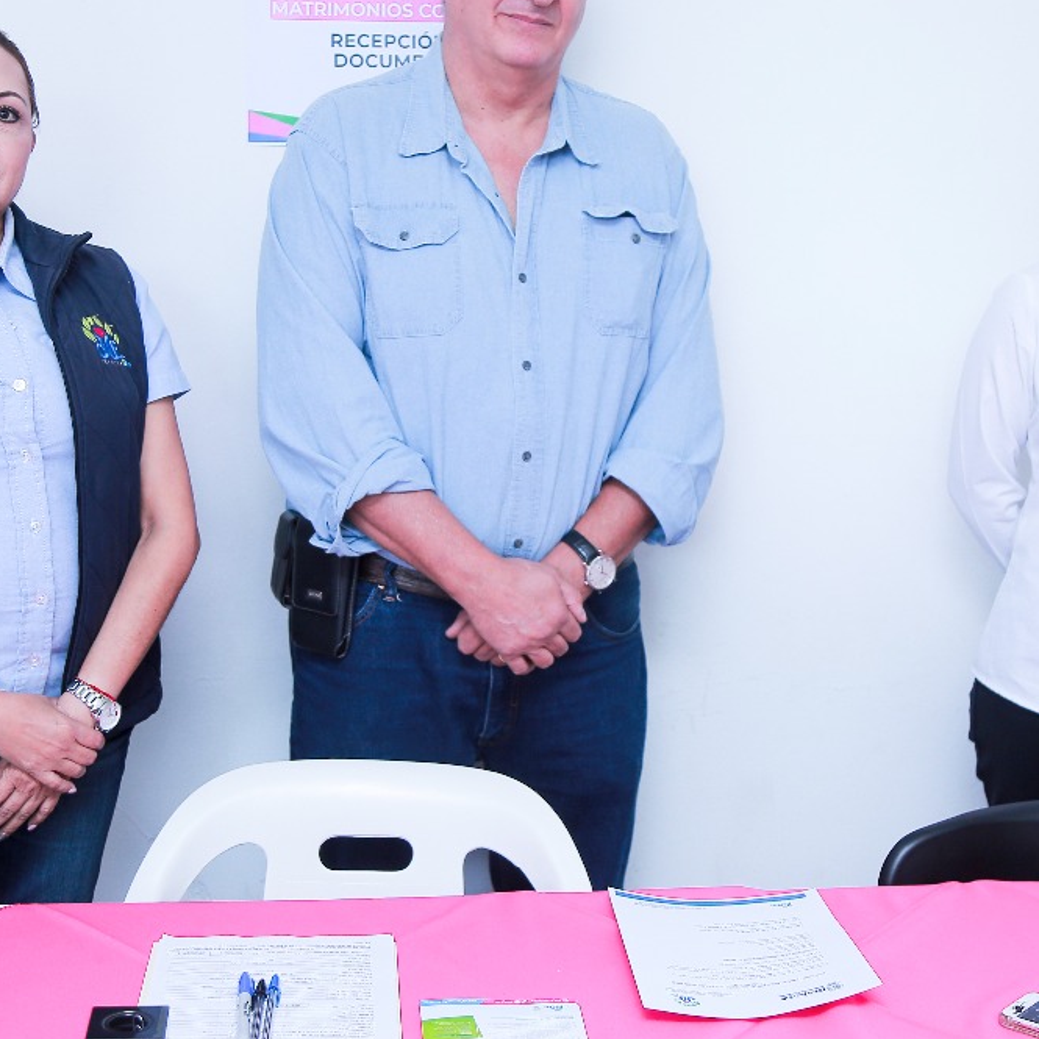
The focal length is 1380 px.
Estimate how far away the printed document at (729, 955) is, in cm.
126.6
